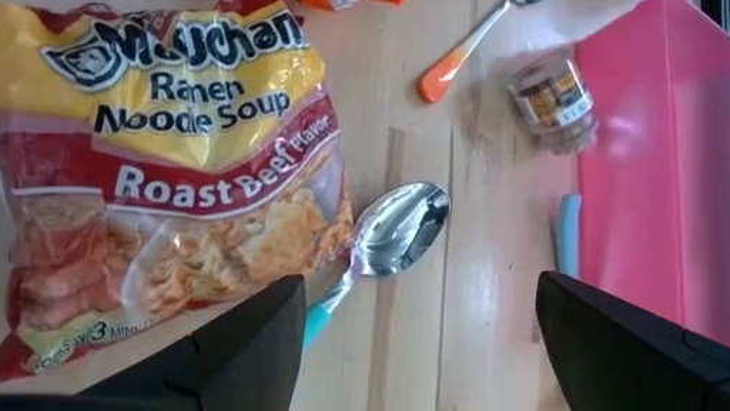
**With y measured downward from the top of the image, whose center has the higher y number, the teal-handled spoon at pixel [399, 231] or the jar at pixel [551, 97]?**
the teal-handled spoon

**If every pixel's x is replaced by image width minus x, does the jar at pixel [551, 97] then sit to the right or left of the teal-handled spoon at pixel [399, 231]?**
left

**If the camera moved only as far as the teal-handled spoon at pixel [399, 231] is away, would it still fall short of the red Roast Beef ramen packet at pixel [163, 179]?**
no

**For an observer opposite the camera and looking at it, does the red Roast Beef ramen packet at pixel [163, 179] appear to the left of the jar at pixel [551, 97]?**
no

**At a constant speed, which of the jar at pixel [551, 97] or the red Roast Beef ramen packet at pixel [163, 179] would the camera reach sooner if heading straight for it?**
the red Roast Beef ramen packet

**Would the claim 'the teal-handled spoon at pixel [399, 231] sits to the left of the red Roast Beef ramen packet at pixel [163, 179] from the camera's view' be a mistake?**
yes

